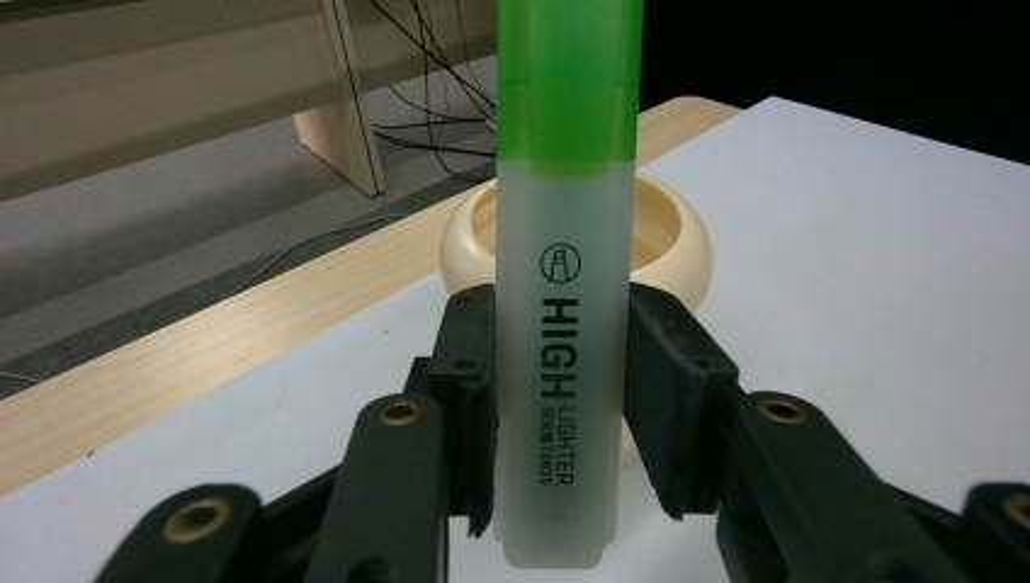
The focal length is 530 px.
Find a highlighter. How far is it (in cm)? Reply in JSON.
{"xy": [567, 40], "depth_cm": 8.0}
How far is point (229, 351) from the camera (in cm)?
32.6
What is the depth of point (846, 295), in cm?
31.6
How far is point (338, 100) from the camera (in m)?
1.565
